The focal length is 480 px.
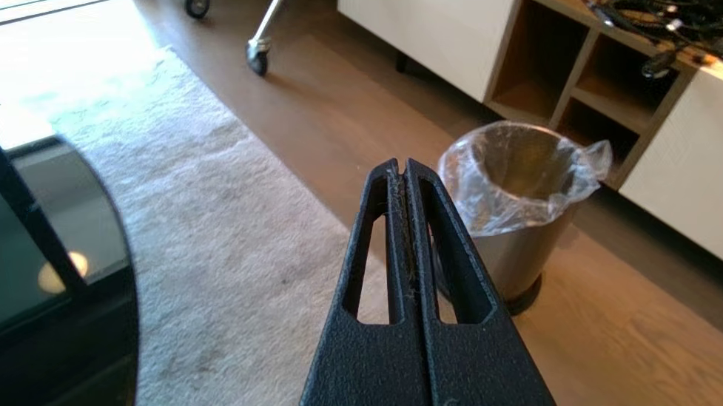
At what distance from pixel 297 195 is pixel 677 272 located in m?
0.833

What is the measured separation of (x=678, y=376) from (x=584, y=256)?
0.277 metres

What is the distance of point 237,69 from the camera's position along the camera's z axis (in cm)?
144.1

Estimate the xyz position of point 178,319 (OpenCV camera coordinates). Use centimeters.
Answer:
(-32.8, 21.0, 87.3)

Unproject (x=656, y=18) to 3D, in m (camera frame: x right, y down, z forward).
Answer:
(0.530, -0.331, 0.866)

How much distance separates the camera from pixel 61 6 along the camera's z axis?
1628 millimetres

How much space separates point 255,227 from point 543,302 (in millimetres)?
606

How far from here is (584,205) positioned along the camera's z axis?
3.745 ft

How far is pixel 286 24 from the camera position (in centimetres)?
163.7

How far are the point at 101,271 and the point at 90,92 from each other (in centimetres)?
110.8

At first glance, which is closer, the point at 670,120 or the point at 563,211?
the point at 563,211

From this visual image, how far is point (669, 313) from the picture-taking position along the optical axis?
3.130 ft

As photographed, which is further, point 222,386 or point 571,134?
point 571,134

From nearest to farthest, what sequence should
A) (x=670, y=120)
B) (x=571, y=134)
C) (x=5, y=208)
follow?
(x=5, y=208), (x=670, y=120), (x=571, y=134)

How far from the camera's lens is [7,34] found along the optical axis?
1503 millimetres

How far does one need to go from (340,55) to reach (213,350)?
1.013m

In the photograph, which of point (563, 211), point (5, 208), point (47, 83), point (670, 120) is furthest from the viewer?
point (47, 83)

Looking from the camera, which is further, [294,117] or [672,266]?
[294,117]

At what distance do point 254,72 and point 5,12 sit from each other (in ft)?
2.941

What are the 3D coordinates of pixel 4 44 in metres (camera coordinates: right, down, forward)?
(-1.085, -0.484, 1.463)

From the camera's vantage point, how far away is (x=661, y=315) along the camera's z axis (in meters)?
0.948

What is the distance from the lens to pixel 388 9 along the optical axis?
136.7 cm

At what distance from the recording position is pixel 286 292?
92.8 cm
